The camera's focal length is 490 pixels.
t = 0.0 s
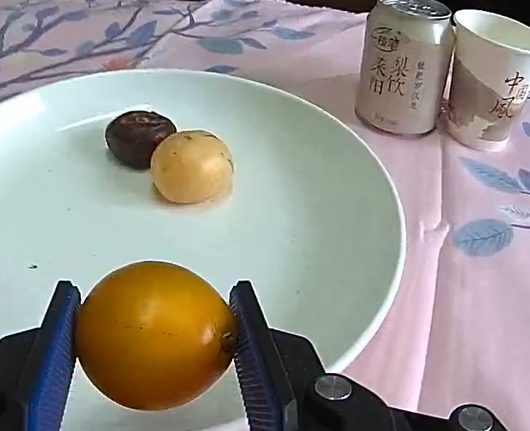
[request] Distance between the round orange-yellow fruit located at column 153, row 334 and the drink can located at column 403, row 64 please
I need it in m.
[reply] Approximately 0.266 metres.
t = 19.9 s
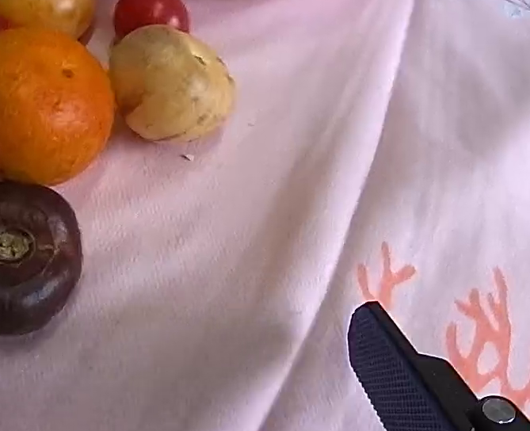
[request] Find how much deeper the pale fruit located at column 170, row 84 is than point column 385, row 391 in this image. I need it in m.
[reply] Approximately 0.031 metres.
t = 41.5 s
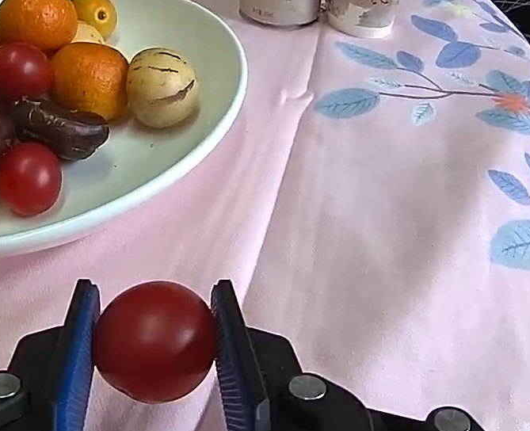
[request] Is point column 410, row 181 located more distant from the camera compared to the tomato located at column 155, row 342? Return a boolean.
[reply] True
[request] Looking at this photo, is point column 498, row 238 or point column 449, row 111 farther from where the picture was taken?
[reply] Point column 449, row 111.
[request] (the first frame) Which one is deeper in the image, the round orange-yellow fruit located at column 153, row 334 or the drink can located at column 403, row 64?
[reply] The drink can.
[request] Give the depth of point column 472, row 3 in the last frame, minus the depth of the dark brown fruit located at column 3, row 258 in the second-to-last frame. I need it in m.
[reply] 0.300 metres.
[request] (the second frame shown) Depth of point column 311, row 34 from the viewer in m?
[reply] Approximately 0.212 metres.
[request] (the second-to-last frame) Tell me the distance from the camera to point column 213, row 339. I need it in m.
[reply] Approximately 0.126 metres.
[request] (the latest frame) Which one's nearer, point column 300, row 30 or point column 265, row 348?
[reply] Point column 265, row 348.
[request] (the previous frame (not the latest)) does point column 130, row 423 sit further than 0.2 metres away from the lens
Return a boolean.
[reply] False
